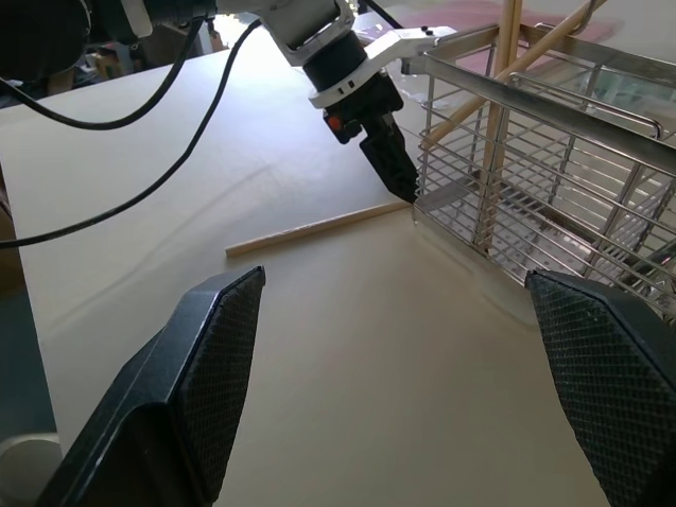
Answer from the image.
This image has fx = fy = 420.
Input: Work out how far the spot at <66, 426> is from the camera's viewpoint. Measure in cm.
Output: 24.0
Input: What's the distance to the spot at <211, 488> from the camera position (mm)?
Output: 66
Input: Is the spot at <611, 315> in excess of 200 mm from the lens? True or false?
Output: False.
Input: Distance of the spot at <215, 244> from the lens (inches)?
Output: 13.7
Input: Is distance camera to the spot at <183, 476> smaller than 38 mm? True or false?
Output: False.
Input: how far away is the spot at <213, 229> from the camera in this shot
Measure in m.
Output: 0.361
